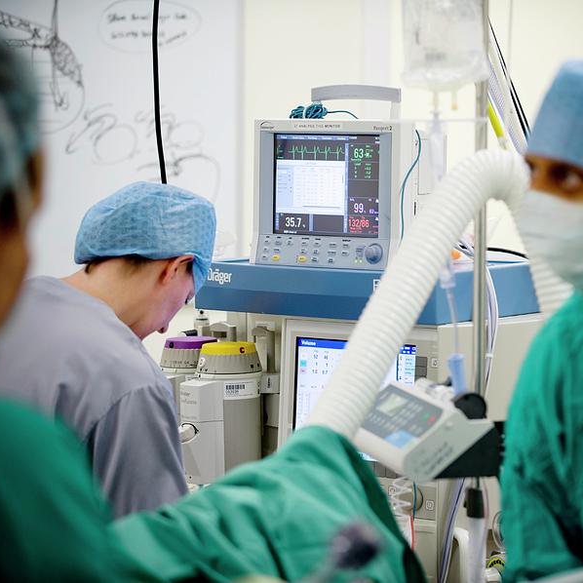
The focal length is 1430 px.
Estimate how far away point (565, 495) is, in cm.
222.3
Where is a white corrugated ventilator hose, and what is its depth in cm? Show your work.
Location: (413, 283)
Endpoints: (324, 425), (497, 150)
Apparent size = √((497 - 324)² + (425 - 150)²) = 325 px
Actual size ≈ 54.7 cm
Distance from the camera = focal length × actual size / apparent size = 1430 × 54.7 / 325 = 240.7 cm
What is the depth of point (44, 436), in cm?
173.7
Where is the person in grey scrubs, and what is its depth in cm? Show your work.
Location: (106, 334)
Endpoints: (115, 516), (138, 182)
Apparent size = √((138 - 115)² + (516 - 182)²) = 335 px
Actual size ≈ 62.0 cm
Distance from the camera = focal length × actual size / apparent size = 1430 × 62.0 / 335 = 264.7 cm
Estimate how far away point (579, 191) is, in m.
2.256
